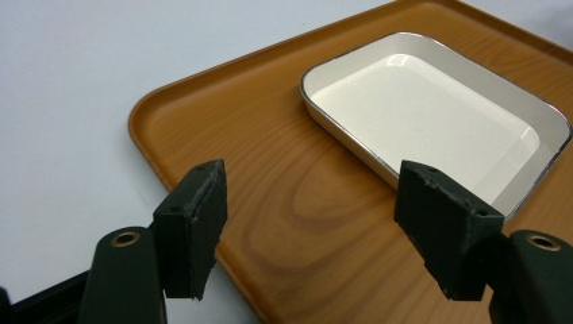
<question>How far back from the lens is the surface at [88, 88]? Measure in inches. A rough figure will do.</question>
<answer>9 inches</answer>
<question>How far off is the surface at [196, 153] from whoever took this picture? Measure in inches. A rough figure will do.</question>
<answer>7 inches</answer>
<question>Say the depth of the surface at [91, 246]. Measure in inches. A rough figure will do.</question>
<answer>6 inches</answer>
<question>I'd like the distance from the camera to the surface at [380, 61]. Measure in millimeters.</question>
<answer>262 millimeters</answer>
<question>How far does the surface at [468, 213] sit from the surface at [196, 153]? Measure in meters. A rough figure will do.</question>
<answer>0.15 meters</answer>
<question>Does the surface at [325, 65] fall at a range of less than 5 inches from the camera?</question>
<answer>no</answer>
